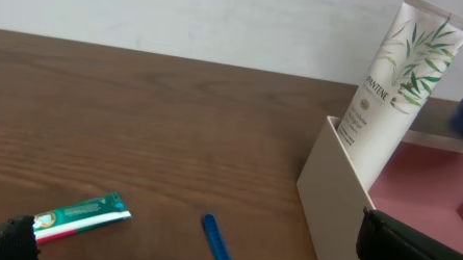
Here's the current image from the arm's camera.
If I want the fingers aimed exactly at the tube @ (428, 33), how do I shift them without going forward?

Right 6.5 inches; up 0.7 inches.

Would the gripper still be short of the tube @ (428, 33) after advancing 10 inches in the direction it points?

No.

